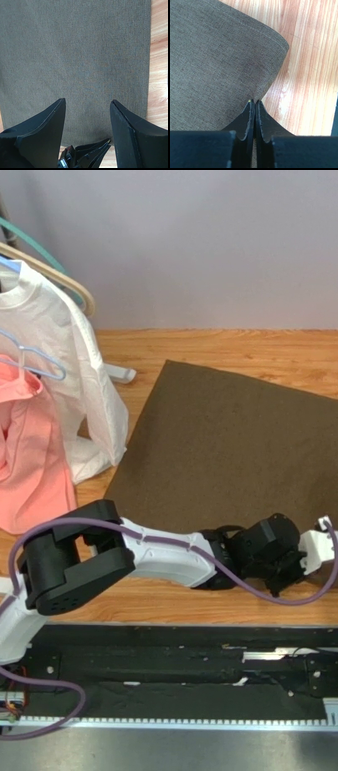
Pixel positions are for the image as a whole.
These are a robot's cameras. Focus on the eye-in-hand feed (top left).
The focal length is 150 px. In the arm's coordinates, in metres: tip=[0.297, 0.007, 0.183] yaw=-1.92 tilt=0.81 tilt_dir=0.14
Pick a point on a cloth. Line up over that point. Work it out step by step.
Cloth: pixel (70, 52)
Going straight down, the gripper lands at: (126, 77)
Offset right in the image ≈ -0.130 m
Offset up in the image ≈ 0.051 m
Image right, in the arm's axes = (cos(yaw), sin(yaw)) = (cos(-1.92), sin(-1.92)) = (-0.342, -0.940)
Image up, in the arm's axes = (-sin(yaw), cos(yaw)) = (0.940, -0.342)
Move = offset right × image right + offset up × image up = -0.130 × (-0.342, -0.940) + 0.051 × (0.940, -0.342) = (0.092, 0.105) m
Goal = tip + move = (0.297, 0.007) + (0.092, 0.105) = (0.389, 0.112) m
Distance to move = √(0.092² + 0.105²) = 0.140 m
Already lined up (within 0.02 m)? 0.140 ≥ 0.02, so no
